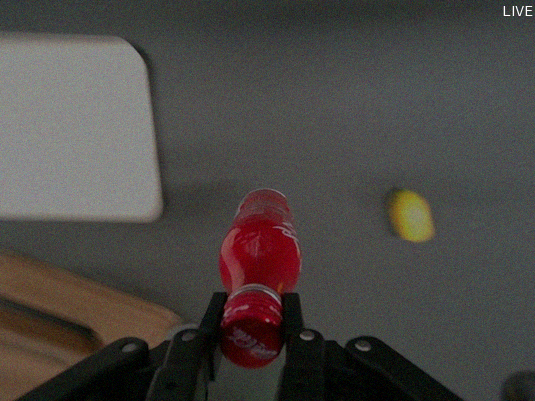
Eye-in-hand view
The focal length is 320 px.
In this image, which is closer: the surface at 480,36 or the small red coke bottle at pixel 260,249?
the small red coke bottle at pixel 260,249
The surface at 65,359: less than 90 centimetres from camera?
yes
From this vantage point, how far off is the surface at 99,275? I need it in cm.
55.7 centimetres
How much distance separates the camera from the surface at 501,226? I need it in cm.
51.7 centimetres
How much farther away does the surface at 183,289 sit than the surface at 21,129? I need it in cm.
10.1 centimetres
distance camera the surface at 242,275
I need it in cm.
15.3 centimetres
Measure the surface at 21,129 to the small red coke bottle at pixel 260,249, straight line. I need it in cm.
48.6 centimetres
